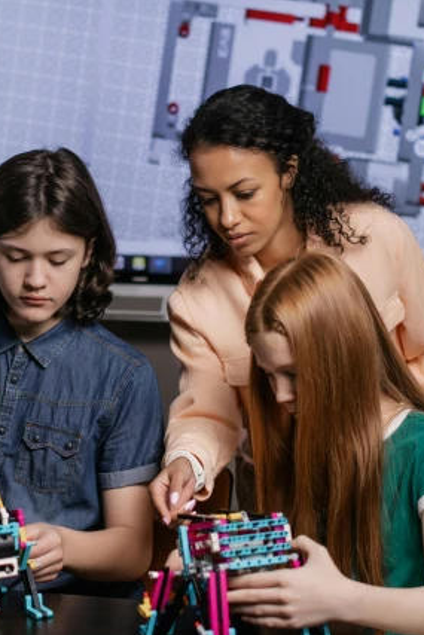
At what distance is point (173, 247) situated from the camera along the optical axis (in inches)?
131

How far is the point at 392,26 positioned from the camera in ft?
10.3

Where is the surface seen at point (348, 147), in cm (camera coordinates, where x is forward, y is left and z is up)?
(321, -35, 44)

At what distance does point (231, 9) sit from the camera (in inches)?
127

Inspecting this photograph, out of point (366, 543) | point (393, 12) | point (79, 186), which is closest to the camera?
point (366, 543)

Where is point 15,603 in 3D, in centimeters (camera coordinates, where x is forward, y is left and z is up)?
(149, 24, -34)

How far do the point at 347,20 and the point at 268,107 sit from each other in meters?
1.26

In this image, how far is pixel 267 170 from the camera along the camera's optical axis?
1.97 meters

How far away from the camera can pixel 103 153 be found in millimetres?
3326

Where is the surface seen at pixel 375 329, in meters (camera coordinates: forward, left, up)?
(1.66, -0.22, -0.02)

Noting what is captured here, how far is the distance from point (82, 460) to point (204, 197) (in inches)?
18.4

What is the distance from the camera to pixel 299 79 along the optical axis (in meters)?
3.21

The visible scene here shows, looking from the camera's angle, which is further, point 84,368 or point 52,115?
point 52,115

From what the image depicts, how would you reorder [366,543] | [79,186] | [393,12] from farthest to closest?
[393,12] → [79,186] → [366,543]

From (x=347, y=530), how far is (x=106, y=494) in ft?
1.38

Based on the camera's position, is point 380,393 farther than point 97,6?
No

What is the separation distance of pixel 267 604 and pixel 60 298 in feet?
2.16

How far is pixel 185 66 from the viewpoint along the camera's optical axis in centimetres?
327

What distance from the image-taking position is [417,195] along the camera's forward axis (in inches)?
125

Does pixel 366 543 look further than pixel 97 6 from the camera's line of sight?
No

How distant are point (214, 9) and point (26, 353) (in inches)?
63.6

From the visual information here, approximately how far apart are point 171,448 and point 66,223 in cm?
37

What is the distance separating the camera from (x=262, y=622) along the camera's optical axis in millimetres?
1339
